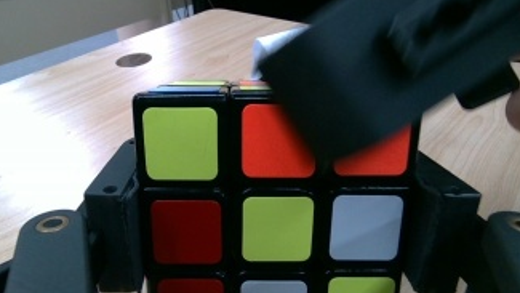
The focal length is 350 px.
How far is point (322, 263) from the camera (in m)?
0.080
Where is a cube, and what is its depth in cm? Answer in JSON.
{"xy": [264, 224], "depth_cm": 7.9}
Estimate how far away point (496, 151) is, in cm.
27.0
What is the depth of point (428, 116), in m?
0.314
